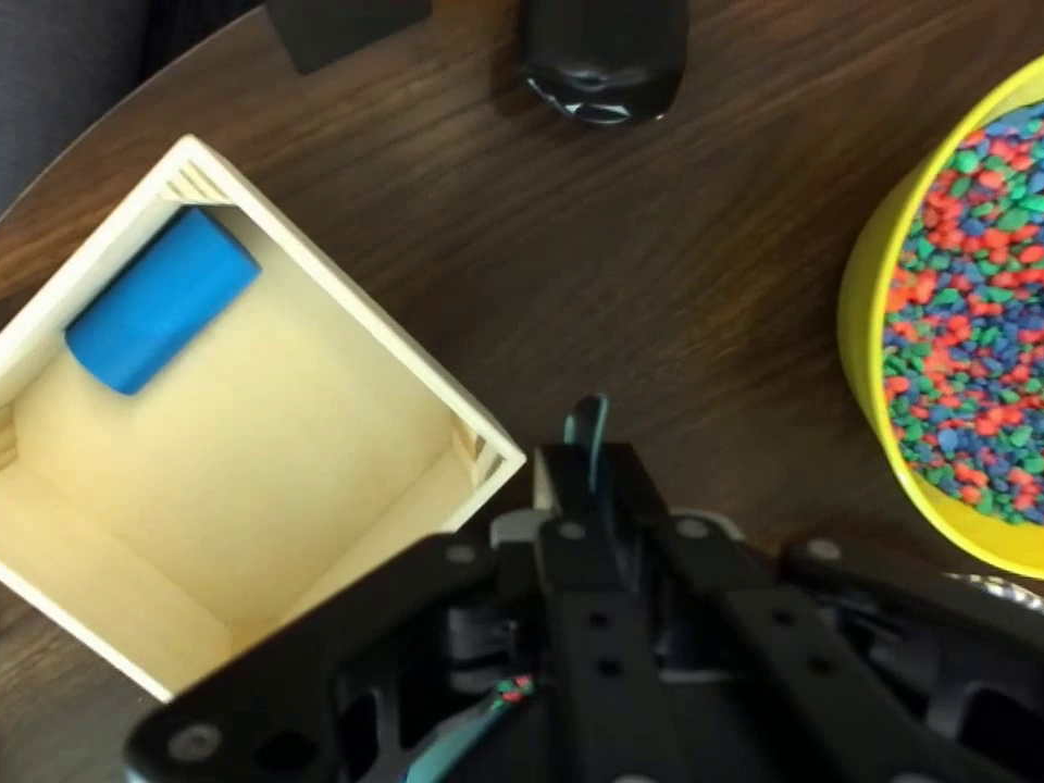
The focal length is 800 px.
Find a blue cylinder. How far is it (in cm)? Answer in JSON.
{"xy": [163, 298], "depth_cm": 27.2}
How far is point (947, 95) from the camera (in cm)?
30.0
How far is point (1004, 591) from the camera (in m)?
0.342
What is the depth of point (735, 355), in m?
0.314
